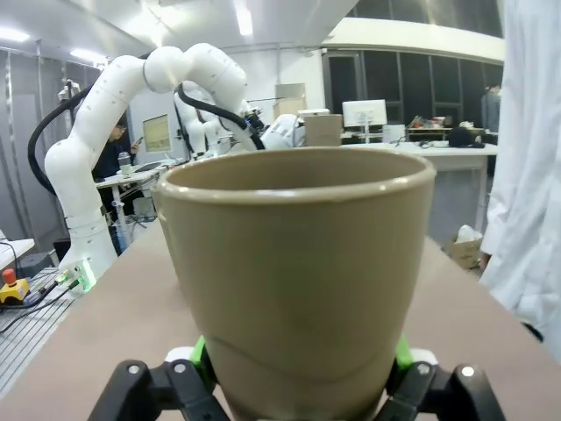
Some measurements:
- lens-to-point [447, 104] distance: 5.24 m
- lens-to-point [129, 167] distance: 2.39 m
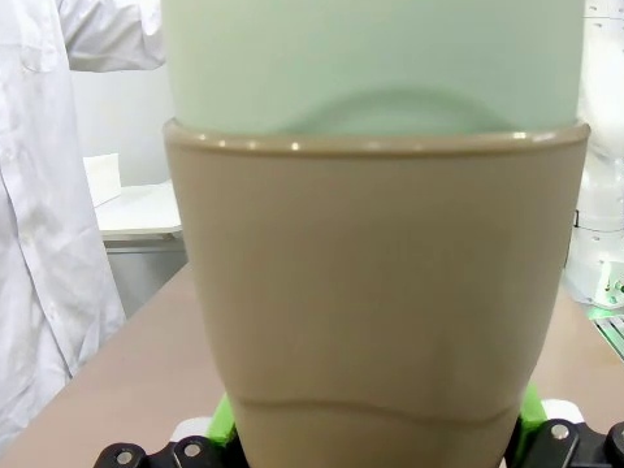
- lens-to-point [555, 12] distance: 0.05 m
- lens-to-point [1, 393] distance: 0.48 m
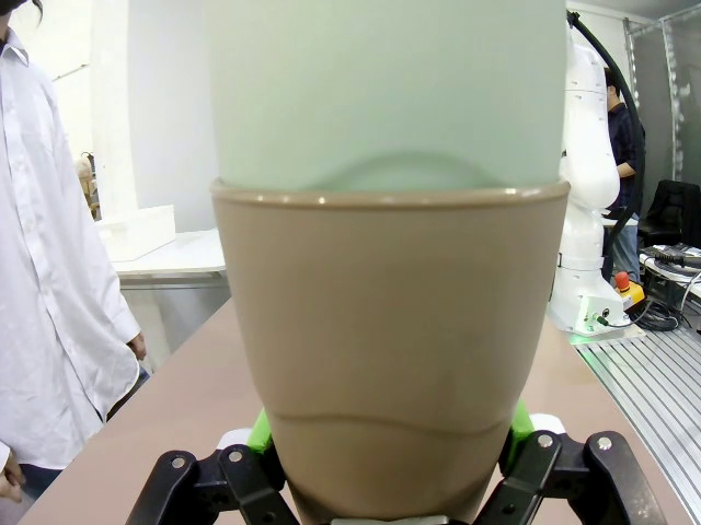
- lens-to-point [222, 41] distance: 0.06 m
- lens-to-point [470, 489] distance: 0.09 m
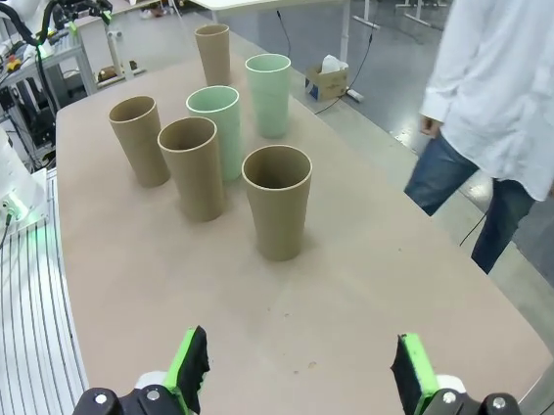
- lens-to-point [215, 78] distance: 0.90 m
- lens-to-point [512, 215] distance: 0.93 m
